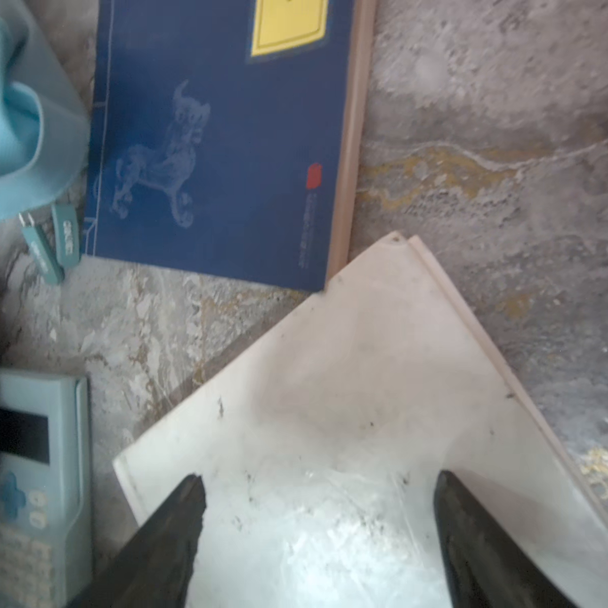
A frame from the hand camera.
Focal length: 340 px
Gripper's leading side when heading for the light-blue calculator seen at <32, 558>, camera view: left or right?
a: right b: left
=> b
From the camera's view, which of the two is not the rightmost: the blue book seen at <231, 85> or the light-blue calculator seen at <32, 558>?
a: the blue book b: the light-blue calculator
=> b
